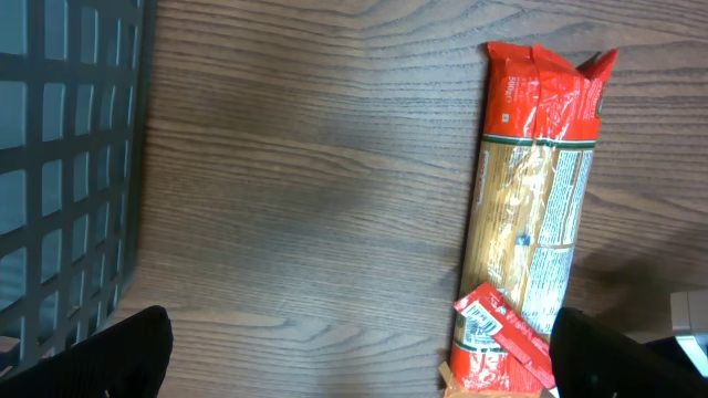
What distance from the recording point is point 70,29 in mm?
164

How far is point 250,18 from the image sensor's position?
10.28 inches

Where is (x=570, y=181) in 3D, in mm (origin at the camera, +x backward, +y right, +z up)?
(-268, 161, 14)

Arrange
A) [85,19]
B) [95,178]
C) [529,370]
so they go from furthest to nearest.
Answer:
[529,370] > [95,178] > [85,19]

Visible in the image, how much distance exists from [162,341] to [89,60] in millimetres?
168

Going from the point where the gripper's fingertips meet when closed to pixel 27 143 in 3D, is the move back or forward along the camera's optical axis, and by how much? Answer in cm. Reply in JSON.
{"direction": "forward", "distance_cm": 5.6}

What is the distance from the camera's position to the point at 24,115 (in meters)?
0.147

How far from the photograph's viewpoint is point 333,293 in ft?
1.052

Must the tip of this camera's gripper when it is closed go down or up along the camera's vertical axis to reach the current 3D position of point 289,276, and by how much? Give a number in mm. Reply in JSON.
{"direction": "down", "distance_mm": 34}

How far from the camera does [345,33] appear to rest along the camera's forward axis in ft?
0.869

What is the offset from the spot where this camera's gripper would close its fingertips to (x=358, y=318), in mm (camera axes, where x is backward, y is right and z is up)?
(-233, 4, -75)

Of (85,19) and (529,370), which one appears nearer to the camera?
(85,19)

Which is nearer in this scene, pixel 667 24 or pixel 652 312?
pixel 667 24

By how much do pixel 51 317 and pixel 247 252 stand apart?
0.138 metres

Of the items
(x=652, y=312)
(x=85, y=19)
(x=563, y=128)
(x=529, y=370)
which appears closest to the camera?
(x=85, y=19)

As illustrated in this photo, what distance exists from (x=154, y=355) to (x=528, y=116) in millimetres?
263

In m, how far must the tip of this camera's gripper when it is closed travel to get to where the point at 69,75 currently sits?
0.180

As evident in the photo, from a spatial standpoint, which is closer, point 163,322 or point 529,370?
point 163,322

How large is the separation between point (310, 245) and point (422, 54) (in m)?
0.177

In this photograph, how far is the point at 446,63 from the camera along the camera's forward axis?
10.66 inches

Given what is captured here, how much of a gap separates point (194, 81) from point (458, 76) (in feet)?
0.662

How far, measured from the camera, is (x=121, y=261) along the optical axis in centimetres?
27.8

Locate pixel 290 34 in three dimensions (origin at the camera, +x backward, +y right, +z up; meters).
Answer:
(-0.265, -0.048, 0.122)

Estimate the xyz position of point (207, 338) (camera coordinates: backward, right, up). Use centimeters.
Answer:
(-33.1, -13.8, -12.9)

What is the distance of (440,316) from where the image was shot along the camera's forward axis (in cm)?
32.8

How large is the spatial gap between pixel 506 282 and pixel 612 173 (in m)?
0.128

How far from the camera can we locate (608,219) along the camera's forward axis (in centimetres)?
30.5
